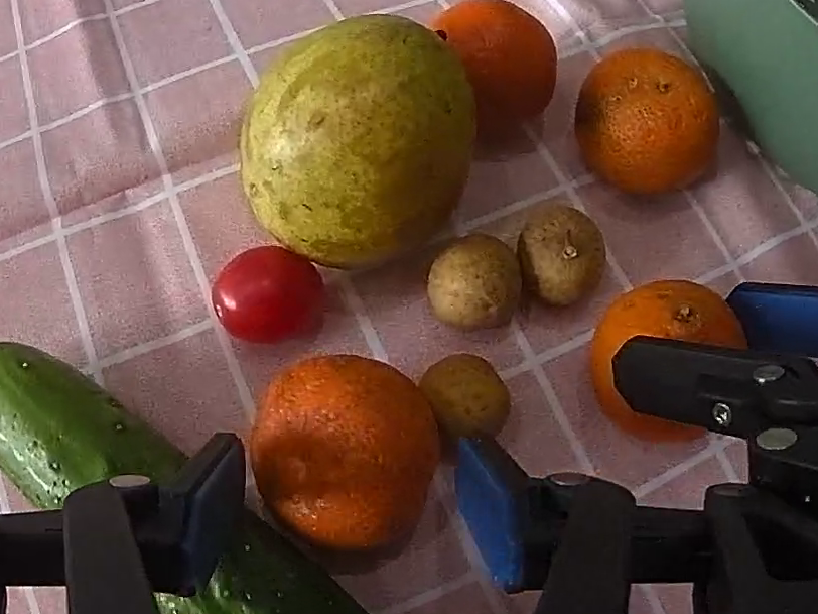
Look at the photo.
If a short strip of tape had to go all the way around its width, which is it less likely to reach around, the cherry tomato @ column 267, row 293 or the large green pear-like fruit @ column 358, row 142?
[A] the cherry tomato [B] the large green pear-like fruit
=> [B] the large green pear-like fruit
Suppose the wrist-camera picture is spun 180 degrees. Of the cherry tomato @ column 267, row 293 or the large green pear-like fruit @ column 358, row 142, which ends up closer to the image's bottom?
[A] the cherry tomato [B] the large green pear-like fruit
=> [B] the large green pear-like fruit
